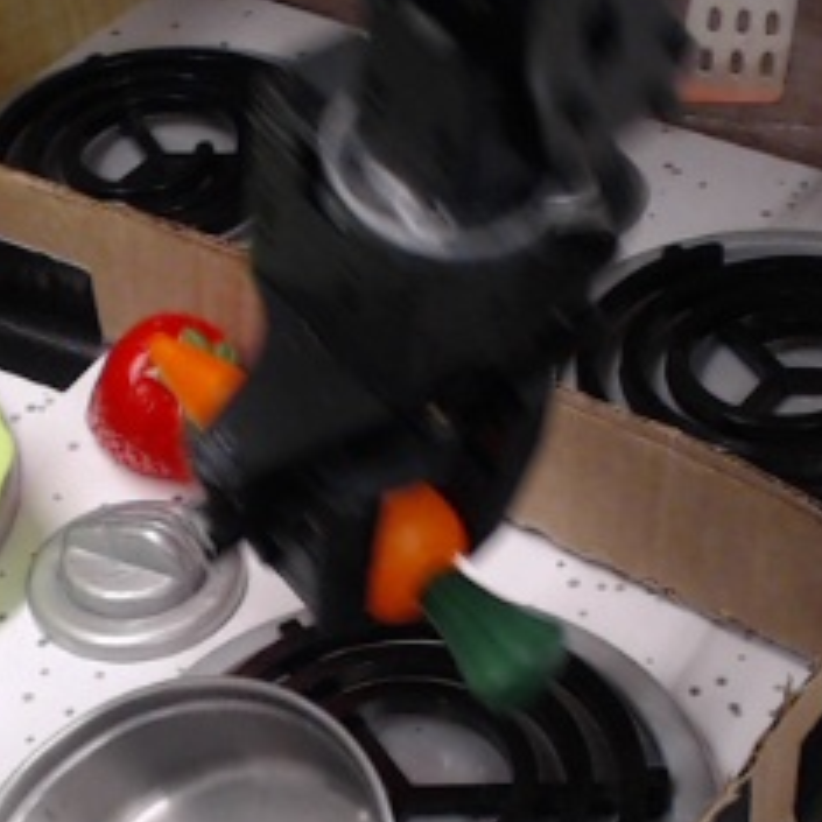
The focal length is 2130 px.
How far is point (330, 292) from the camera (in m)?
0.39
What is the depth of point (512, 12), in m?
0.34
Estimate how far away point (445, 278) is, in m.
0.37
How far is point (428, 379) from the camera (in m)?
0.40
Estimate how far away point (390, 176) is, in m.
0.36
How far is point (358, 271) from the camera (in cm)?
37.7
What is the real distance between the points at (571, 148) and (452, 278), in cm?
3.6
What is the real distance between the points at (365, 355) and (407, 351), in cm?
1.0
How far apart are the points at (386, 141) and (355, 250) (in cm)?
2.5
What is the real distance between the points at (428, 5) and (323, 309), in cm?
7.4
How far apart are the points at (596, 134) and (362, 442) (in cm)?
8.5
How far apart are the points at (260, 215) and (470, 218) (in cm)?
5.7
